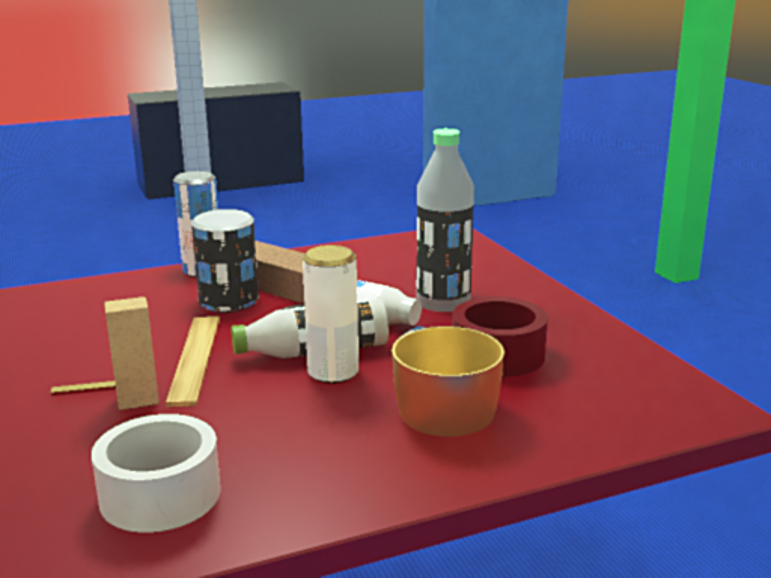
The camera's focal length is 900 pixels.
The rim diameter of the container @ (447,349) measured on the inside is 100 mm.
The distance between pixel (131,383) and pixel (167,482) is 205 mm.
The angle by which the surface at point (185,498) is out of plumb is 0 degrees.
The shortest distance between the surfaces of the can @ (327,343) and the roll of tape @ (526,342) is 104 mm.
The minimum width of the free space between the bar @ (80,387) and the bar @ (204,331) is 33 mm.
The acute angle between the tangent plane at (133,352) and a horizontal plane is 90 degrees.
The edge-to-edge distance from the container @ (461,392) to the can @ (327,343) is 61 mm.
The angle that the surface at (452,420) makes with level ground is 82 degrees.
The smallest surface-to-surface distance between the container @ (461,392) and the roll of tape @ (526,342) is 34 mm.
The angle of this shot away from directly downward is 68 degrees.
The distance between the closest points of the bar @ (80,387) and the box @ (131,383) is 15 mm.
